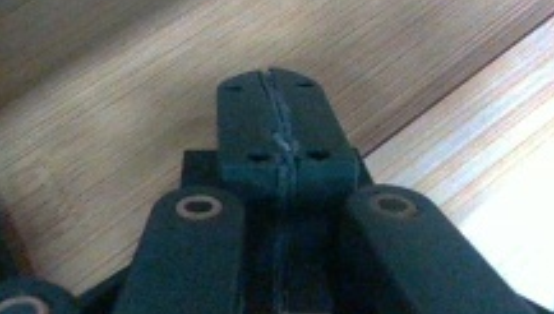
1. Where along the depth axis is pixel (167,136), counting from the camera, in inches? Roughly is fine. Leave out the unit.
5
2. Is it more than 3 inches from the camera to pixel (412,157)? Write 1 for yes and 0 for no.
1
3. How far away does pixel (422,238) sit from the point where this was shot, in inches? Roughly is fine. Leave out the unit.
3
4. Along the viewing direction, how far away is pixel (425,11), in inches? Roughly is fine. Leave out the unit.
5
